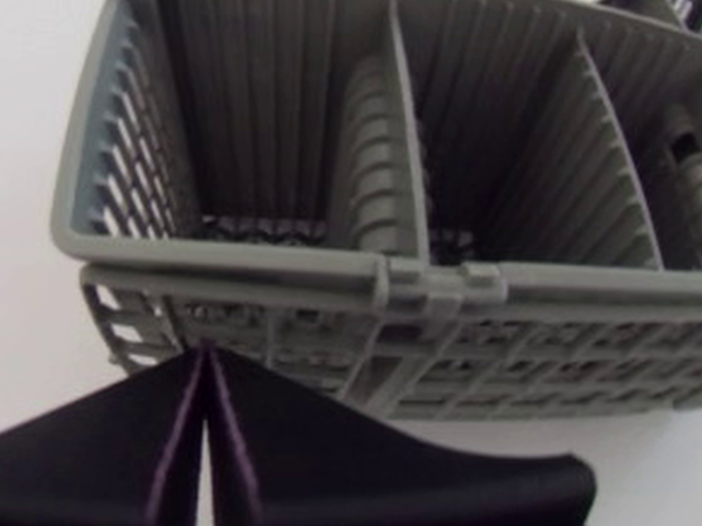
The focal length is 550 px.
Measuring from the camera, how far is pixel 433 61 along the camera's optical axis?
16.9 cm

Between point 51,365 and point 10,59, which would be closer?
point 51,365

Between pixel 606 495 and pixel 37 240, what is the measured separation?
25.2cm

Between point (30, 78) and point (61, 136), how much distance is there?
52 millimetres

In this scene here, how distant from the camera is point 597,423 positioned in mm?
197

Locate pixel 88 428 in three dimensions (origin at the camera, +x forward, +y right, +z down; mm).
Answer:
(56, -30, 20)

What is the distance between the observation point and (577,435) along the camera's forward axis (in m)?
0.19

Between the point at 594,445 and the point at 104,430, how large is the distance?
0.19 metres

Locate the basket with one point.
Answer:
[471, 203]

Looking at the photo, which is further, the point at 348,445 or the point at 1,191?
the point at 1,191

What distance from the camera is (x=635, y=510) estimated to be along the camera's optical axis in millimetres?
182

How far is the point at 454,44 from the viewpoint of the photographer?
0.17 metres

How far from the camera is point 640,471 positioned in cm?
18.9

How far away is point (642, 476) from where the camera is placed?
0.619 ft

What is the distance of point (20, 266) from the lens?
0.19 metres

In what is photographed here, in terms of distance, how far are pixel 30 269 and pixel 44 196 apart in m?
0.04

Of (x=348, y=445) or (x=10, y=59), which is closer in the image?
(x=348, y=445)

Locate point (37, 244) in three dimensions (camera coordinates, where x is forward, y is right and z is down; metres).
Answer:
(0.197, -0.127, -0.007)
